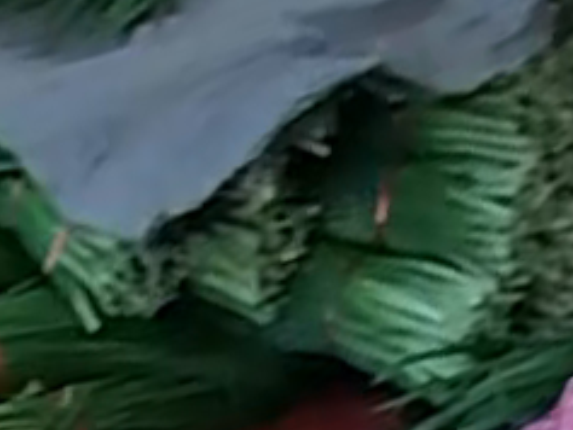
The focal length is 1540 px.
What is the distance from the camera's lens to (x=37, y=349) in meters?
1.15

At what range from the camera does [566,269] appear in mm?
1289

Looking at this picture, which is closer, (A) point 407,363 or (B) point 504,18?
(A) point 407,363

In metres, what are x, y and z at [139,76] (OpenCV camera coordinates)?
(-0.113, -0.107, 1.179)

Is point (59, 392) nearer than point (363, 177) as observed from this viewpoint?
Yes

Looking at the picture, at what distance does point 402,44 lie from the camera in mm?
1231

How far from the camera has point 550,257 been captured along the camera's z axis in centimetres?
126.6

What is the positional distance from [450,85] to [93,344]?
0.35 m

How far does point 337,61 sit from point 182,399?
0.28m

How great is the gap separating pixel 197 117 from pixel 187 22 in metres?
0.13

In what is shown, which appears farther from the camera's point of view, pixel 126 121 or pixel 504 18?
pixel 504 18

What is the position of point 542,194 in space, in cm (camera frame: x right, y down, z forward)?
(20.3, -1.7, 124.0)

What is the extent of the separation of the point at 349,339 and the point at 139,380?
0.17m

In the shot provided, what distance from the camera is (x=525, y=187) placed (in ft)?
3.99

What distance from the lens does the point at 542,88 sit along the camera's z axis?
4.091 ft

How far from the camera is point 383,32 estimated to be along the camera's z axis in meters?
1.22

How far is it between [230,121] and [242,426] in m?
0.24

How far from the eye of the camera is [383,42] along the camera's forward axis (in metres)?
1.22

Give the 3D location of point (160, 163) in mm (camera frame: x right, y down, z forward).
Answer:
(-93, -38, 1133)

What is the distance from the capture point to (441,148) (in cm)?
122.1
